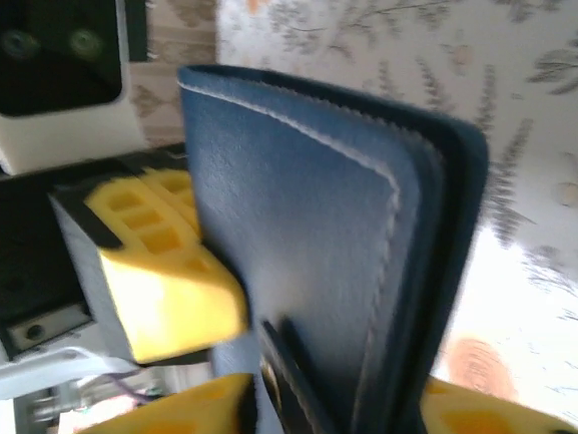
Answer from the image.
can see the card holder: Yes
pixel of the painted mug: Not in the image
